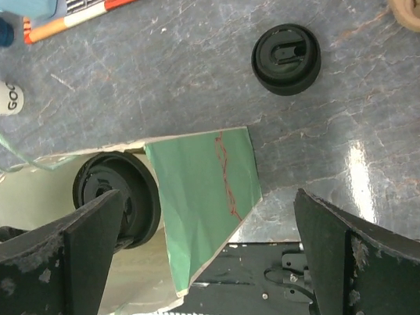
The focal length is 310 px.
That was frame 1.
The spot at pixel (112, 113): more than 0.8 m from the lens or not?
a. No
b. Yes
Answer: a
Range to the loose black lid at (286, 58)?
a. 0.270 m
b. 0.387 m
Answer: b
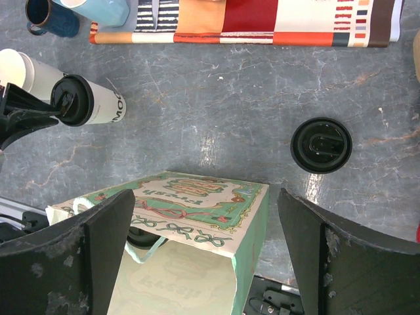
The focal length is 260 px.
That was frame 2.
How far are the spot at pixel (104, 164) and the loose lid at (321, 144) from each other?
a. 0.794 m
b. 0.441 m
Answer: b
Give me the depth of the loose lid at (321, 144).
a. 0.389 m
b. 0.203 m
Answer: a
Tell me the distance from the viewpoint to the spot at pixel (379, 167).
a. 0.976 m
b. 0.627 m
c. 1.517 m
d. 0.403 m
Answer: d
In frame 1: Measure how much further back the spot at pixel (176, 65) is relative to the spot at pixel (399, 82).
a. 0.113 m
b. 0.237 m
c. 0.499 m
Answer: a
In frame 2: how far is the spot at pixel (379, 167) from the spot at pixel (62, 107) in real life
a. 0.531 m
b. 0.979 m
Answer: a
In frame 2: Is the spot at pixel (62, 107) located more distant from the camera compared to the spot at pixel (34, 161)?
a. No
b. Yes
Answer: a
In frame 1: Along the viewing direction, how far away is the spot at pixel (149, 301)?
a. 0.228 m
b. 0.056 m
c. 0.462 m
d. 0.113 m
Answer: a
